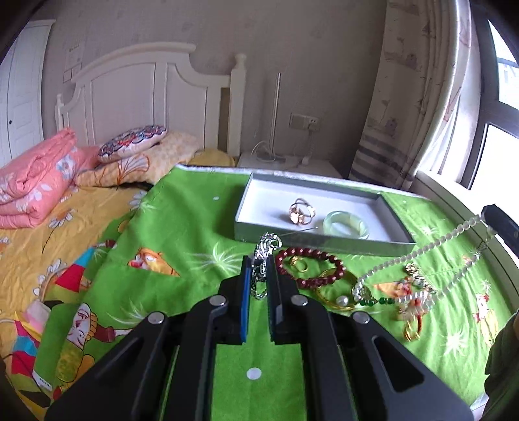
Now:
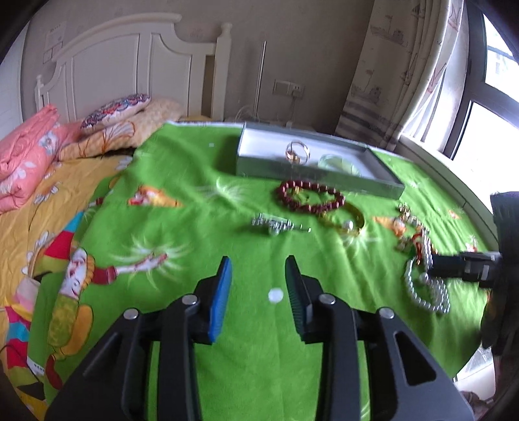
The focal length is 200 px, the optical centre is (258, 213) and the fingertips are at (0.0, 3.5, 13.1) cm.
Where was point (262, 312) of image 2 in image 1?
[239, 387]
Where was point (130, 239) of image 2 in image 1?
[128, 303]
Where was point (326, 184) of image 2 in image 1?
[327, 251]
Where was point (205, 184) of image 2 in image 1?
[201, 251]
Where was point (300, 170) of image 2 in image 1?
[301, 235]
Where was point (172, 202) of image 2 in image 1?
[168, 270]
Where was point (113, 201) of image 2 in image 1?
[114, 260]
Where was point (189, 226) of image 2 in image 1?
[182, 298]
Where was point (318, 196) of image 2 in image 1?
[318, 263]
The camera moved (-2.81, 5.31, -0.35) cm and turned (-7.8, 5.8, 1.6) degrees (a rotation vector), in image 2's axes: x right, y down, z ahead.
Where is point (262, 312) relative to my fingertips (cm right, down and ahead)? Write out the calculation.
Match in image 1: (239, 387)
Lens distortion: too large to triangulate
Estimated depth ≈ 13.8 cm
Right of the camera ≈ 0.2 cm
Down from the camera ≈ 7.5 cm
Offset = (right, down, depth) − fingertips = (0.2, 7.5, 13.8) − (0.0, 3.5, 13.1) = (0.2, 4.0, 0.7) cm
If I closed now, would that point be between the fingertips? no
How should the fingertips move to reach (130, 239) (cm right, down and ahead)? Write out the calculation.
Match in image 1: (128, 303)
Lens distortion: too large to triangulate
Estimated depth ≈ 16.6 cm
Right of the camera ≈ -12.6 cm
Down from the camera ≈ 2.5 cm
Offset = (right, down, depth) − fingertips = (-12.6, 2.5, 16.6) − (0.0, 3.5, 13.1) = (-12.6, -1.0, 3.5) cm
If I closed now, would that point be between the fingertips? no
